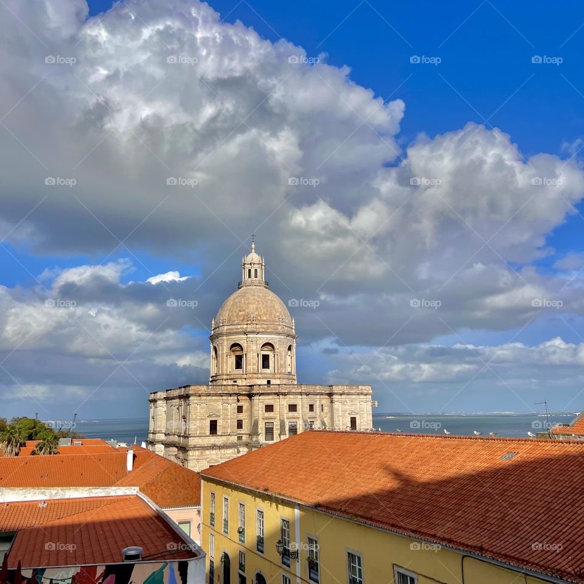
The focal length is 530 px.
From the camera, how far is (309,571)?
20.2 m

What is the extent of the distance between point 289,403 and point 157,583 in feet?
156

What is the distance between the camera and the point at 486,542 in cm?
1347

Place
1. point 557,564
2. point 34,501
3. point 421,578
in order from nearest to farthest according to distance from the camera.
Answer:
1. point 557,564
2. point 421,578
3. point 34,501

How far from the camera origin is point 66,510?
23188 mm

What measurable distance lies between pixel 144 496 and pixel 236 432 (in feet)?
121

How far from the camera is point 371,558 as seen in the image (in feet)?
56.0

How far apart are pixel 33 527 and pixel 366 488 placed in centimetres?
1276

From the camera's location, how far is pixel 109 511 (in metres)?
22.4

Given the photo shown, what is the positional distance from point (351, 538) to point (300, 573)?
3893 millimetres

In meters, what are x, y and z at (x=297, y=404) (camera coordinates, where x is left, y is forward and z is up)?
(-0.60, 62.34, -13.17)

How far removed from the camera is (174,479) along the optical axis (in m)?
36.1

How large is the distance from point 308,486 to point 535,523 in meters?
10.3

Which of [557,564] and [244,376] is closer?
[557,564]

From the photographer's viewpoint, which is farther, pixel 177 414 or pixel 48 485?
pixel 177 414

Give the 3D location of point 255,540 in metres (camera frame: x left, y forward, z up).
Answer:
(1.66, 24.08, -11.20)

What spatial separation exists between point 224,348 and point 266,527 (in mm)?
44052

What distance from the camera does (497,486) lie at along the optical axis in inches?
632

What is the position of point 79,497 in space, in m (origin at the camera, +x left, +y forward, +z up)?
(9.82, 24.66, -9.51)

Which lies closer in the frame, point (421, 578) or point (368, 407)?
point (421, 578)

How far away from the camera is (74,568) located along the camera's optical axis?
15.1 m

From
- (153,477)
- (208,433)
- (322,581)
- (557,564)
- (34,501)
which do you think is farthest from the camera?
(208,433)

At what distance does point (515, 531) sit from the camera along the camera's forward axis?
44.4ft
